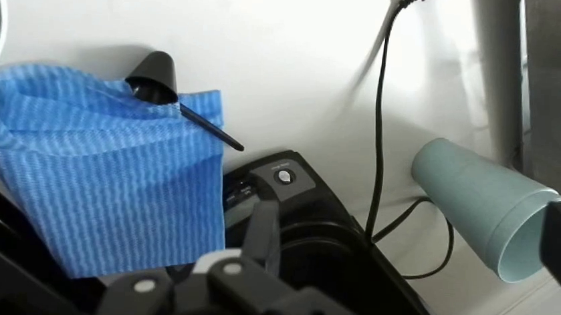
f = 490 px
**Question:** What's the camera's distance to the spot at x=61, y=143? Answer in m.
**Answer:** 0.328 metres or so.

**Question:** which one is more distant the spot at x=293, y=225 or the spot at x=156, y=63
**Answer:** Probably the spot at x=293, y=225.

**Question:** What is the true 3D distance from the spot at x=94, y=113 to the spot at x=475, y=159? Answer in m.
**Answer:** Straight line: 0.331 metres.

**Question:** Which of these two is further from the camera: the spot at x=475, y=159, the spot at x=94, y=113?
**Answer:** the spot at x=475, y=159

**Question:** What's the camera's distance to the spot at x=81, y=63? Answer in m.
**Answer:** 0.330 metres from the camera.

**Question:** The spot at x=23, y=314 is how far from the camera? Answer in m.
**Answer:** About 0.370 metres.

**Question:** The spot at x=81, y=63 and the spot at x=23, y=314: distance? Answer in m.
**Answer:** My estimate is 0.188 metres.

